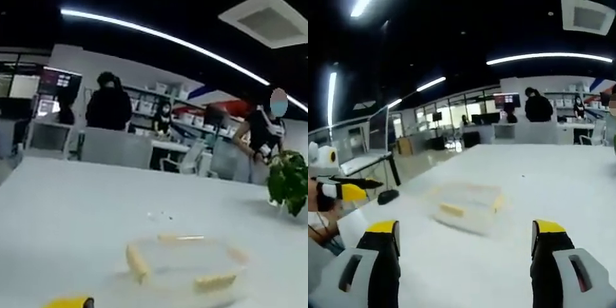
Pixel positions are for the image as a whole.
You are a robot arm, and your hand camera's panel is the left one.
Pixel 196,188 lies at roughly 39 inches from the camera.
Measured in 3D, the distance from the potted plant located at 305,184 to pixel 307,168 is 4 inches.
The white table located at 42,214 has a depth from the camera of 18 inches.
